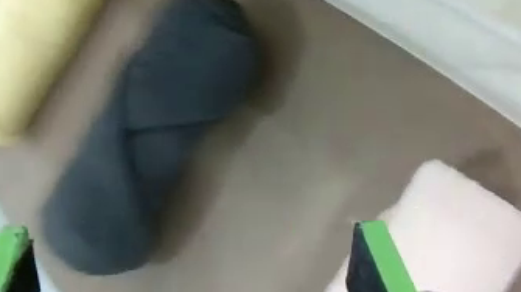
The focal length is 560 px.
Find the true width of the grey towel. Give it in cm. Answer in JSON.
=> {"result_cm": 6.2}
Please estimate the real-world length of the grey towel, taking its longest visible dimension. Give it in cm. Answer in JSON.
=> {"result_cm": 20.8}
